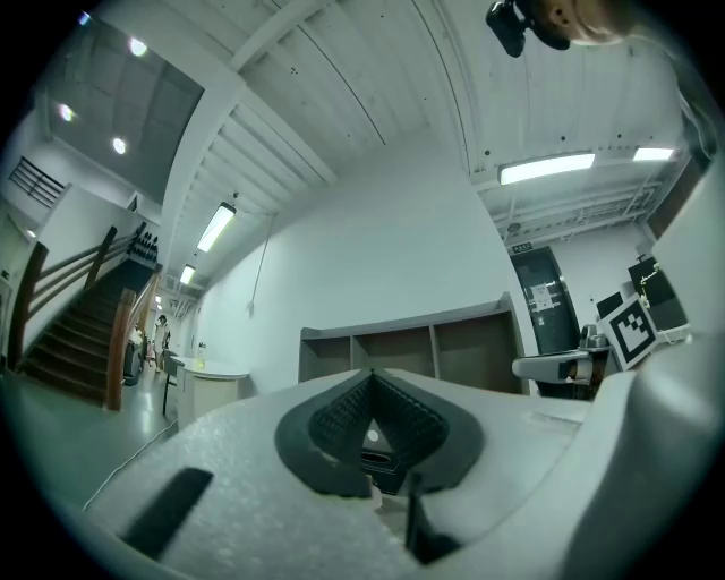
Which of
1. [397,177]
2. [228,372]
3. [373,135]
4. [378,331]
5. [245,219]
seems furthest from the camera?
[245,219]

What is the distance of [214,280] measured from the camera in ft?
8.87

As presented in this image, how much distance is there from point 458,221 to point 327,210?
100.7 centimetres

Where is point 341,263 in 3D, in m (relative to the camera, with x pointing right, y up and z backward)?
(-0.145, 0.155, -1.026)

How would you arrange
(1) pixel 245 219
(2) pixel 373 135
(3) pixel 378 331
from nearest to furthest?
(3) pixel 378 331 < (2) pixel 373 135 < (1) pixel 245 219

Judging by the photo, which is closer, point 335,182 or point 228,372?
point 228,372

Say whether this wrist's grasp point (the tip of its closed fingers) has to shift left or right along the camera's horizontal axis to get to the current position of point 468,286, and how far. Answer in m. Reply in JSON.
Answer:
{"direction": "right", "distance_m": 0.402}

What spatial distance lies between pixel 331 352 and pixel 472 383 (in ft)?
2.09

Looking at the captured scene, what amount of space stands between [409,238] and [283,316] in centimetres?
98.6

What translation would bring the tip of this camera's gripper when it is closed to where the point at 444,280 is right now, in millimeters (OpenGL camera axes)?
(325, 89, -569)

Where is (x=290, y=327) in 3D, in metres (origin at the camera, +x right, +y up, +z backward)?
(-0.502, -0.263, -1.078)

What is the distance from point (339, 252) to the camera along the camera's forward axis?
106.9cm

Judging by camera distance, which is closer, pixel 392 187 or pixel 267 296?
pixel 392 187

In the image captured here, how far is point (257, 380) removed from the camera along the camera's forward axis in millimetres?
1106

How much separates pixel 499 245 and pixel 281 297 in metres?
1.39

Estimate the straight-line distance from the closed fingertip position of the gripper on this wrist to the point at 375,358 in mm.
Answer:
659

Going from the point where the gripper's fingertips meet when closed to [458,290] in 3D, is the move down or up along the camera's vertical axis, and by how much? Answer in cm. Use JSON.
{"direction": "up", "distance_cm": 4.6}

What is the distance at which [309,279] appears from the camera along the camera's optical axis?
1131mm

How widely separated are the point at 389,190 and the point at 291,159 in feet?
3.73

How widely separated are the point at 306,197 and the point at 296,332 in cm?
139.9

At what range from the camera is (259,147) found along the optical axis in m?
1.18

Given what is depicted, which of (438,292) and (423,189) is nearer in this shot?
(438,292)

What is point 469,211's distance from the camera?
71.1 cm

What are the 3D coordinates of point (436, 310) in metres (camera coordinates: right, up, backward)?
(0.288, -0.090, -0.658)

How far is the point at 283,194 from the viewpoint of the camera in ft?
5.68

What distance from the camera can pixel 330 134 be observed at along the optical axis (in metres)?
1.18

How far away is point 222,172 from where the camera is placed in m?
1.30
